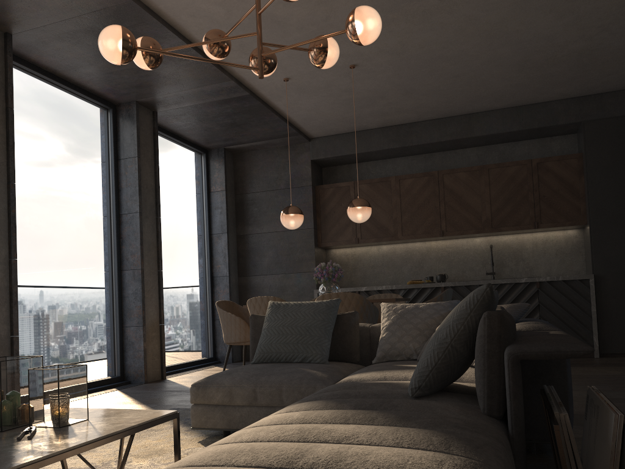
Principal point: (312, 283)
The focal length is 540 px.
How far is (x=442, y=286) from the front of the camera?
6.71 metres

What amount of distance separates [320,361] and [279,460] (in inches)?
79.6

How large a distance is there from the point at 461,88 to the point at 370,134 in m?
1.51

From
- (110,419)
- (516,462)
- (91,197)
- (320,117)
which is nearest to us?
(516,462)

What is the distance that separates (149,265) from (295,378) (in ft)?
11.5

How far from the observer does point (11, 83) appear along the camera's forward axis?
4274 mm

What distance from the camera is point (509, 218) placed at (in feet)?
22.0

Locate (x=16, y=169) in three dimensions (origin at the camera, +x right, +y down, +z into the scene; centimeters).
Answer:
(-254, -98, 464)

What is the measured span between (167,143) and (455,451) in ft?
20.6

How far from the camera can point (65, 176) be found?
16.9 ft

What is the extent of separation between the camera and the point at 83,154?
17.7 ft

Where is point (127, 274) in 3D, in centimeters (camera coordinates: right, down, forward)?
(-196, -10, 573)

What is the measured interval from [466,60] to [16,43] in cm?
403

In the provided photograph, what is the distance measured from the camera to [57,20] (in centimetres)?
414

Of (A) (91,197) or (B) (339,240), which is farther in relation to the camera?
(B) (339,240)

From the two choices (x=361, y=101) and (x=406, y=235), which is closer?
(x=361, y=101)

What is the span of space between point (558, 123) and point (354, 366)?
4701 mm

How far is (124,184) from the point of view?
5.78 meters

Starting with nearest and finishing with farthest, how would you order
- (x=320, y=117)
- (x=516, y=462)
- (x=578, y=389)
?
1. (x=516, y=462)
2. (x=578, y=389)
3. (x=320, y=117)

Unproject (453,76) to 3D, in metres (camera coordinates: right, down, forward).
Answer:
(1.47, -2.16, 5.62)

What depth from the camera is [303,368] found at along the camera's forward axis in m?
3.08

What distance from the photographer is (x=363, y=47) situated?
193 inches

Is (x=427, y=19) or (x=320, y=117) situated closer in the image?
(x=427, y=19)
